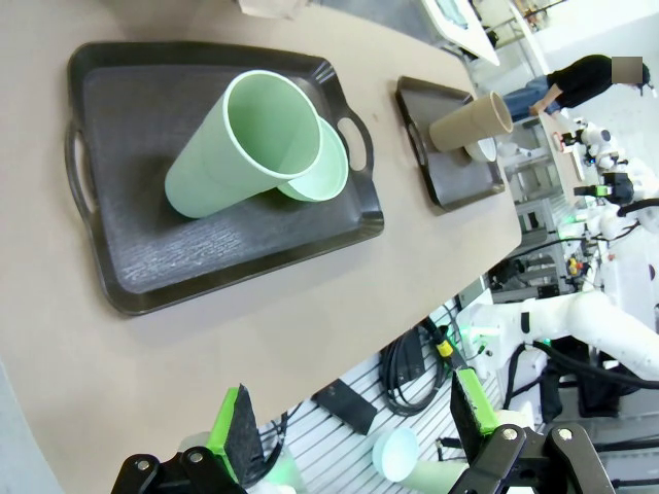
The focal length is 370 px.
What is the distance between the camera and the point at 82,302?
0.934 feet

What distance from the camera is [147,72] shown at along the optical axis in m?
0.356

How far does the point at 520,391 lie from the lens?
2.025 metres

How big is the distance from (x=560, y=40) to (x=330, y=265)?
4259 millimetres

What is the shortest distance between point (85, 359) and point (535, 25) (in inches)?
185.16

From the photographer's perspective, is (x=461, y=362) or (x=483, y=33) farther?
(x=483, y=33)

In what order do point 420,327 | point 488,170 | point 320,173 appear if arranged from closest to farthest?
point 320,173 < point 420,327 < point 488,170

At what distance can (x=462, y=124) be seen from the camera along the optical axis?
667mm

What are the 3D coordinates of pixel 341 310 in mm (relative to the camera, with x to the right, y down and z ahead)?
(17, 77, 493)

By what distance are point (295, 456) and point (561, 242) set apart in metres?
2.139

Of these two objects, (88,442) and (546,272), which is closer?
(88,442)

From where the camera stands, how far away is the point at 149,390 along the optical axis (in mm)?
312

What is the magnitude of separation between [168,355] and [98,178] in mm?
185

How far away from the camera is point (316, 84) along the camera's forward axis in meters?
0.538

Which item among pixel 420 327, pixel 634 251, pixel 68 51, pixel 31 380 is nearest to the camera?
pixel 31 380

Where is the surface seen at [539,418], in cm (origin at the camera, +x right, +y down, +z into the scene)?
(136.1, 107.1, 198.0)

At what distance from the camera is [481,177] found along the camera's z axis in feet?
2.893

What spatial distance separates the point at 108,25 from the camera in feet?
1.075

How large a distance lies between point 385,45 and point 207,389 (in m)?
0.729

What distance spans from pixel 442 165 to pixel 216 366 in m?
0.605

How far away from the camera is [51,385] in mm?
249

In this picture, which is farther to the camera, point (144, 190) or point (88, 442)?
point (144, 190)

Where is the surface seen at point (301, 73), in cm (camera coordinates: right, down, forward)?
(-4.1, -26.9, 51.7)
